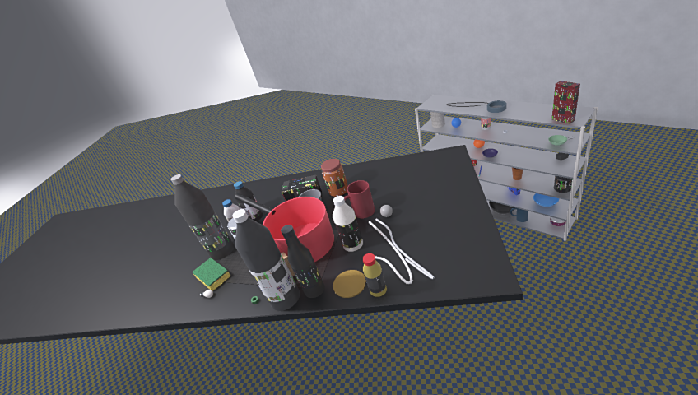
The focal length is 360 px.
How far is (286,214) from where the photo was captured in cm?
118.9

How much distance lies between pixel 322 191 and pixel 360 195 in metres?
0.283

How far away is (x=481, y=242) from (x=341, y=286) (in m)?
0.406

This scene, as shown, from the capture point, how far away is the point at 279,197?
55.75 inches

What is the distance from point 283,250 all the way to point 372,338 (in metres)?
0.996

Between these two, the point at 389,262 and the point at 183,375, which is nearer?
the point at 389,262

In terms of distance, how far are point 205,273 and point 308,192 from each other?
0.427 meters

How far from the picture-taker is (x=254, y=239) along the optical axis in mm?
829

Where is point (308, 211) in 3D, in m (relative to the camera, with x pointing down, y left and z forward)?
(0.046, 0.137, 1.198)

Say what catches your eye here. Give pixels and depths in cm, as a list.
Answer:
- pot (301, 222): 122.6 cm
- mug (360, 199): 114.5 cm

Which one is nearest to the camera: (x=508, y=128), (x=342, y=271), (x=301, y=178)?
(x=342, y=271)

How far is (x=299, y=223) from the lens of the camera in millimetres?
1226

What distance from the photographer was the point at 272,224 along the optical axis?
1.150 meters

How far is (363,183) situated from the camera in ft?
3.898

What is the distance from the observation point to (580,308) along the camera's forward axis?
5.510 ft

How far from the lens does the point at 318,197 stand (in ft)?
3.999

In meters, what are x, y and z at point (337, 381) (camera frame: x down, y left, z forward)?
(0.867, 0.056, 1.680)

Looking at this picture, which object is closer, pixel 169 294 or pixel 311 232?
pixel 311 232
